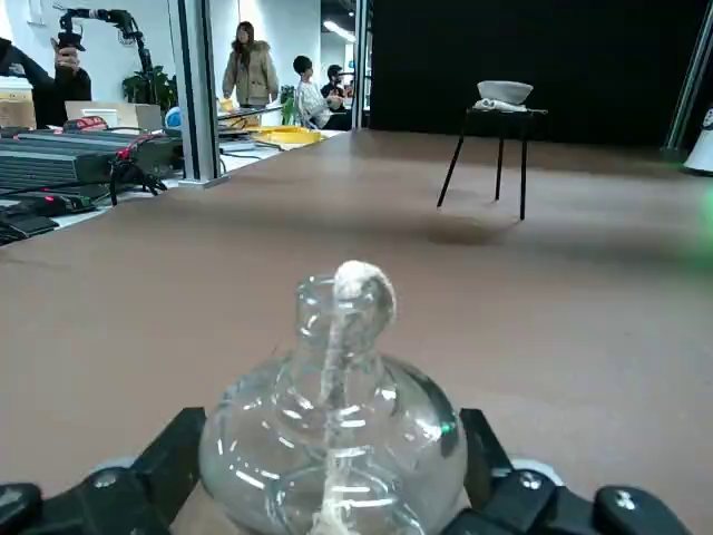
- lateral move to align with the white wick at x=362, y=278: right: 1.0cm
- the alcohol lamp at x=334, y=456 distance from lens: 10.5cm
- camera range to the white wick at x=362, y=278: 11.7cm
